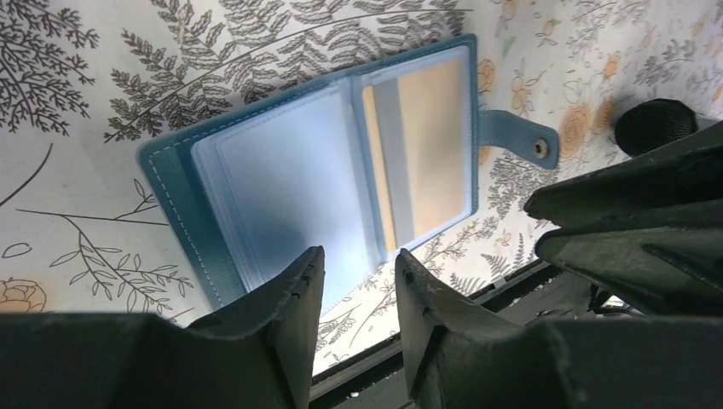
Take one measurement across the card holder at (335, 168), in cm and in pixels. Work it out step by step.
True size ~ 16.3 cm
Edge pixels: (183, 247), (521, 118)
Size in the image = sqrt((521 - 183)**2 + (247 - 118)**2) = 362 px
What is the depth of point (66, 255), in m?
0.120
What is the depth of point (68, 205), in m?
0.115
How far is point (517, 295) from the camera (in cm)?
31.6
